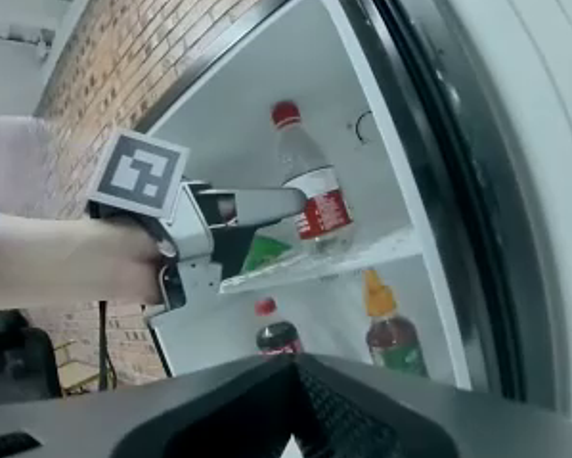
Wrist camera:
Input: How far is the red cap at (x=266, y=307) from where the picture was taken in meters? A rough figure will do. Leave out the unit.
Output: 0.39
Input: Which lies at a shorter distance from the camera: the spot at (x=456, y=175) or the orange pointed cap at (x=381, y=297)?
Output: spot at (x=456, y=175)
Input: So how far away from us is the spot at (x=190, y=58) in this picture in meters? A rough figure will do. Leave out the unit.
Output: 0.72
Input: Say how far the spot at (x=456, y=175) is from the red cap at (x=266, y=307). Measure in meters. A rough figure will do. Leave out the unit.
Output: 0.33
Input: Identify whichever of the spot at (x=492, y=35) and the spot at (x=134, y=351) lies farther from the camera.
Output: spot at (x=134, y=351)
